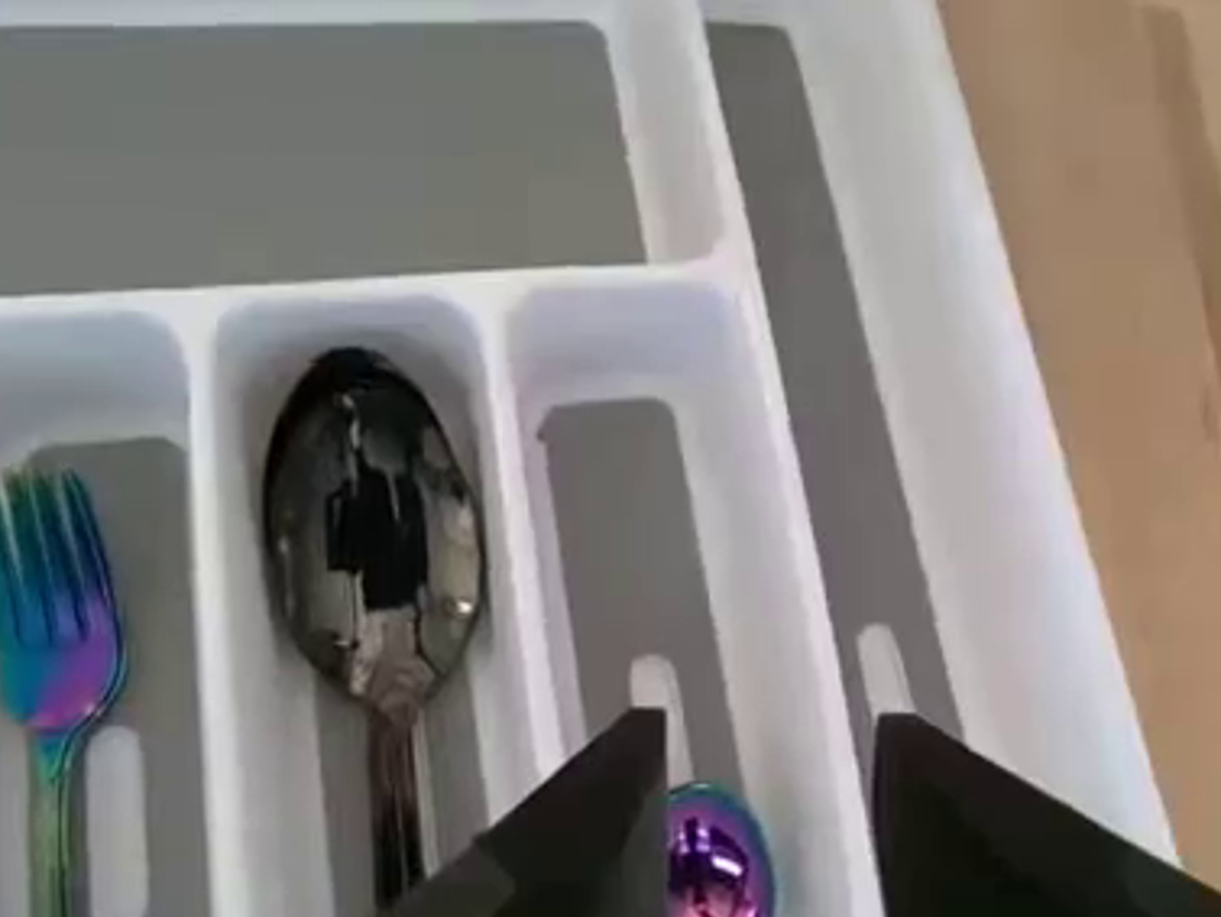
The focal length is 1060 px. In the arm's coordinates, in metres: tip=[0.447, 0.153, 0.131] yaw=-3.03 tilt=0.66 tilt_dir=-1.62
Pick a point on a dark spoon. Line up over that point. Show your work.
Dark spoon: at (377, 555)
Where the gripper would land: (649, 835)
Gap right in the picture ≈ -0.061 m
Gap up in the picture ≈ 0.054 m
Picture right, in the arm's axes = (cos(yaw), sin(yaw)) = (cos(-3.03), sin(-3.03)) = (-0.994, -0.111)
Picture up, in the arm's axes = (-sin(yaw), cos(yaw)) = (0.111, -0.994)
Move = gap right × picture right + gap up × picture up = -0.061 × (-0.994, -0.111) + 0.054 × (0.111, -0.994) = (0.067, -0.047) m
Target = tip + move = (0.447, 0.153) + (0.067, -0.047) = (0.514, 0.106) m
Distance to move = √(0.067² + (-0.047)²) = 0.082 m
Lined up before the move (within 0.02 m)? 0.082 ≥ 0.02, so no
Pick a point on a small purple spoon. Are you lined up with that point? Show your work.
Small purple spoon: at (710, 892)
Where the gripper would land: (649, 835)
Gap right in the picture ≈ 0.010 m
Gap up in the picture ≈ -0.012 m
Picture right, in the arm's axes = (cos(yaw), sin(yaw)) = (cos(-3.03), sin(-3.03)) = (-0.994, -0.111)
Picture up, in the arm's axes = (-sin(yaw), cos(yaw)) = (0.111, -0.994)
Move = gap right × picture right + gap up × picture up = 0.010 × (-0.994, -0.111) + (-0.012) × (0.111, -0.994) = (-0.011, 0.011) m
Target = tip + move = (0.447, 0.153) + (-0.011, 0.011) = (0.436, 0.164) m
Distance to move = √((-0.011)² + 0.011²) = 0.016 m
Lined up (within 0.02 m)? 0.016 < 0.02, so yes
